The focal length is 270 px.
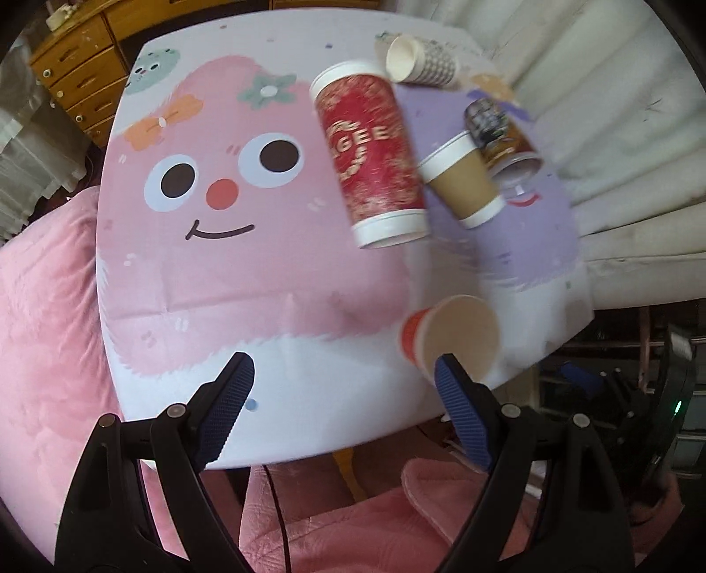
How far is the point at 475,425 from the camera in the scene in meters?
0.071

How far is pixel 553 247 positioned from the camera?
1.019 feet

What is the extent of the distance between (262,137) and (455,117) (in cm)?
26.0

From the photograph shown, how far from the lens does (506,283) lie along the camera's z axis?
0.284 meters

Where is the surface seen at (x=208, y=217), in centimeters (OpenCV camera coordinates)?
(-13.1, -5.9, 23.3)

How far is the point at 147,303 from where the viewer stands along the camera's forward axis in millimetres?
210

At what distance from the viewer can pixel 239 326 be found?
226 millimetres

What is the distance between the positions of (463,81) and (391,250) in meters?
0.340

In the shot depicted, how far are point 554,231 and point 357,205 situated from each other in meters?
0.324

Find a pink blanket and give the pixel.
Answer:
(48, 308)

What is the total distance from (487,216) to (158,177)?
1.127ft

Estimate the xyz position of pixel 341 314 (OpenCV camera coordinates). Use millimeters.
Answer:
(-4, 33, 244)

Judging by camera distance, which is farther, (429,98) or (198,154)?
(429,98)

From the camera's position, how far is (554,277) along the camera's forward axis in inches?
11.94

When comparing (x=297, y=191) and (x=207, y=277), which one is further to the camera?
(x=297, y=191)

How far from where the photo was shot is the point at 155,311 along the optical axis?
0.211m

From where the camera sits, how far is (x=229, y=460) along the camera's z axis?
0.669 feet

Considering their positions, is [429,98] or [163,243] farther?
[429,98]
